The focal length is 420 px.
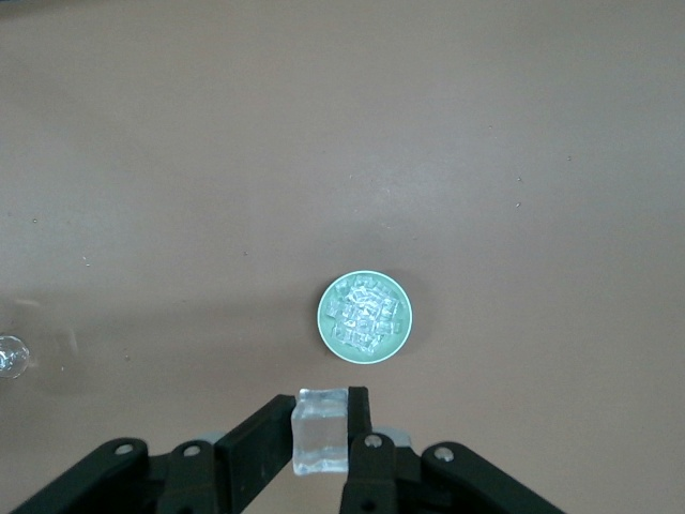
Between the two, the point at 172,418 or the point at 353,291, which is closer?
the point at 353,291

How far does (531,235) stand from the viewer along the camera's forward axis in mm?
630

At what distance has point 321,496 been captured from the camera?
2.173 feet

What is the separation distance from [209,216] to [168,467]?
0.562 m

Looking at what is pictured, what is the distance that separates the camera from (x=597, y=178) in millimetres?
623

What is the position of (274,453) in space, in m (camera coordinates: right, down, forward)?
(-0.022, 0.062, 0.132)

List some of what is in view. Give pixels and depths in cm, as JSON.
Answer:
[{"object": "bowl", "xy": [326, 322], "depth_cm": 59.4}]

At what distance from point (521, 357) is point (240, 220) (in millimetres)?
485

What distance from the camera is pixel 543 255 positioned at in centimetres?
63.2

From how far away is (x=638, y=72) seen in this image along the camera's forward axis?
2.005 ft

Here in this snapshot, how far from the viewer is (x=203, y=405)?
0.653m

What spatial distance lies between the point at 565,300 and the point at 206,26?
0.685 meters

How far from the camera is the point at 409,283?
0.637m

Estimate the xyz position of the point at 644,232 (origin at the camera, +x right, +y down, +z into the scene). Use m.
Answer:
(0.460, -0.040, 0.629)

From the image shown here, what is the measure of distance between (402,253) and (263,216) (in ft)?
0.718

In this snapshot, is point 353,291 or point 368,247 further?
point 368,247

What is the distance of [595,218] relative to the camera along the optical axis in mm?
627
